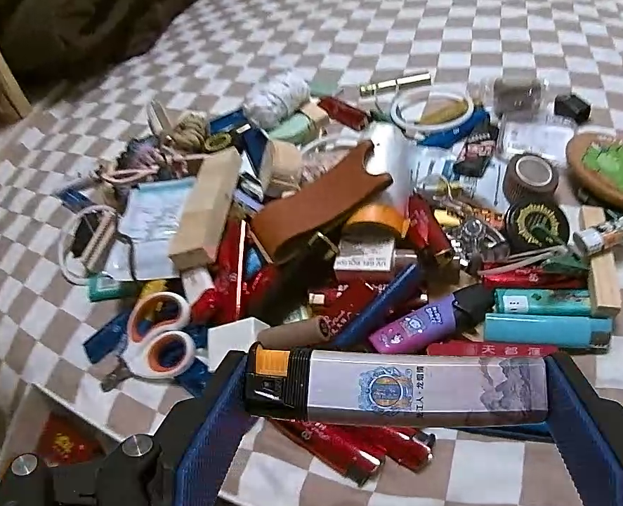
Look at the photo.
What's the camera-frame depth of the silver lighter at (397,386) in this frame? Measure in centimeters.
about 10.2 cm

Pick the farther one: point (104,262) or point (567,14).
point (567,14)

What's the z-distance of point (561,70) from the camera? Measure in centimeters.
about 40.8 cm

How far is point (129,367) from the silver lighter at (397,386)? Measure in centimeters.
about 25.3 cm

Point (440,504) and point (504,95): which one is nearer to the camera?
point (440,504)

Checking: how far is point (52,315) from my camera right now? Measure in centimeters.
about 35.4 cm

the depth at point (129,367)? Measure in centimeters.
about 29.3 cm

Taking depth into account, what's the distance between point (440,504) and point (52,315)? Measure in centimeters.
about 35.6 cm

